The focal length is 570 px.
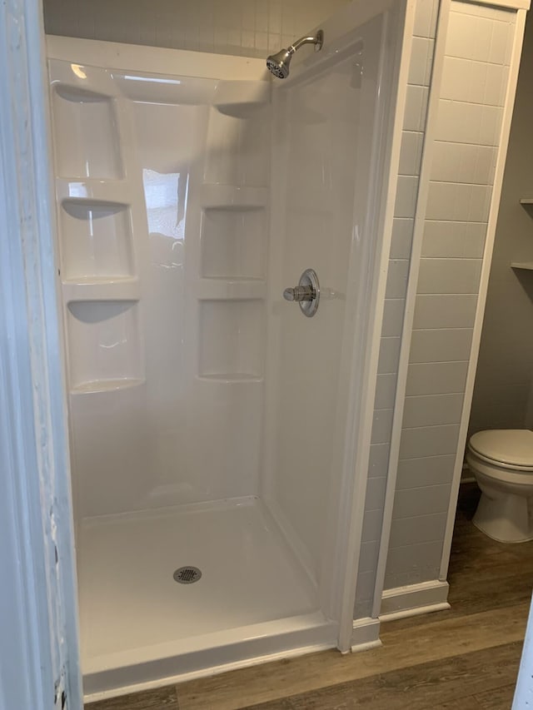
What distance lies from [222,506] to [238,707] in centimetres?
94

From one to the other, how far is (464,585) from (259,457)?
0.92 m

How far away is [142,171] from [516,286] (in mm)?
1731

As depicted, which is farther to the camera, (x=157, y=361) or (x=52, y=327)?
(x=157, y=361)

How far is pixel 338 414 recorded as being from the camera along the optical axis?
167cm

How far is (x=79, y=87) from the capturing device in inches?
73.4

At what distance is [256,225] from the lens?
221 cm

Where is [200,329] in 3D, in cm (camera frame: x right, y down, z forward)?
(-26, -10, 225)

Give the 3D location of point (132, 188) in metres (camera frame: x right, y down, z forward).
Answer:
(-0.48, -0.59, 2.03)

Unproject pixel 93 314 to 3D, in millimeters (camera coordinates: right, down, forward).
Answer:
(-641, -151, 2107)

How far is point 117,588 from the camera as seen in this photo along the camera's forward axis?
1.92 metres

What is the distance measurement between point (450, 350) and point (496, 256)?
3.57 feet

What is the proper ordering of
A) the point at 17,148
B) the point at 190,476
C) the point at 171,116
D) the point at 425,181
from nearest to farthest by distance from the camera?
the point at 17,148, the point at 425,181, the point at 171,116, the point at 190,476

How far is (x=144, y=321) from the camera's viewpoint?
2.16 metres

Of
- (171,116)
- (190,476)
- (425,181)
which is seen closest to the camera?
(425,181)

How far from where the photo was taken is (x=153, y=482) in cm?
232

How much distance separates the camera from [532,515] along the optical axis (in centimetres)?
238

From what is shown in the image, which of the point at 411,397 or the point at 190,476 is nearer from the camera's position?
the point at 411,397

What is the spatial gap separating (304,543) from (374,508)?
1.49 ft

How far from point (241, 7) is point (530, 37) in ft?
4.08

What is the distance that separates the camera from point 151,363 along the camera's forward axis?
7.25 ft

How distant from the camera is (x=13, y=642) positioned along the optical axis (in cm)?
56

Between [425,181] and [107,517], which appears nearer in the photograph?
[425,181]
